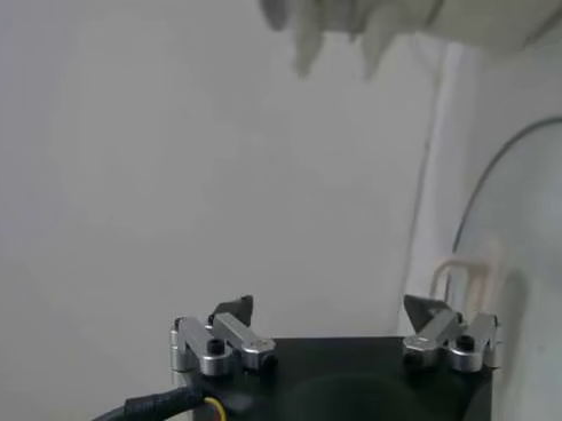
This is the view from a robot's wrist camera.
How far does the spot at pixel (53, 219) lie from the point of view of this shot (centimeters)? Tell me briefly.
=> Roughly 71.1 cm from the viewpoint.
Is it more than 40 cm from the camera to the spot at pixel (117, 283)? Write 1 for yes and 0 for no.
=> 1
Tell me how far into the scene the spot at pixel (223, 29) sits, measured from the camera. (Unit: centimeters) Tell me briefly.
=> Estimated at 61.8 cm.
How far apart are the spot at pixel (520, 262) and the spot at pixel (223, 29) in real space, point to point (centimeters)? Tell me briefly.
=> Somewhere around 55.5 cm.
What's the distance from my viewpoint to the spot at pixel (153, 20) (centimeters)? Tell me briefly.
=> 63.6 cm from the camera.
